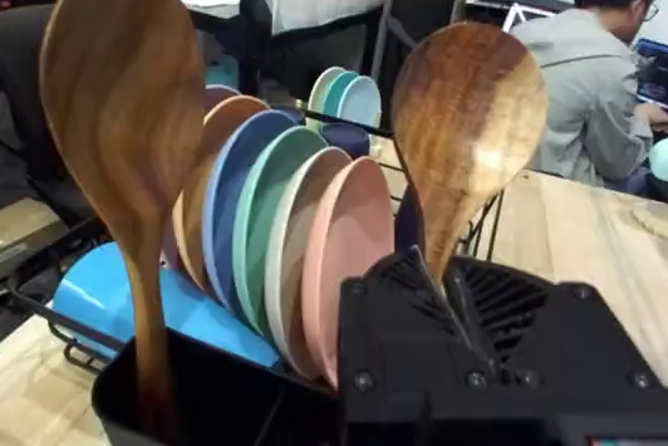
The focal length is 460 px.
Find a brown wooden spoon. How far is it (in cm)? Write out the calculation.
Position in the image: (465, 119)
Opposite edges: (393, 105), (508, 184)
Size in the image = sqrt((508 - 393)**2 + (184 - 105)**2) = 140 px
True size ~ 6.3 cm
Depth = focal length * true size / size in the image = 460 * 6.3 / 140 = 20.7 cm
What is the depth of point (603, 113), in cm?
115.0
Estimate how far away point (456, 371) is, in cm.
10.9
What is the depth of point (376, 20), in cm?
210.4
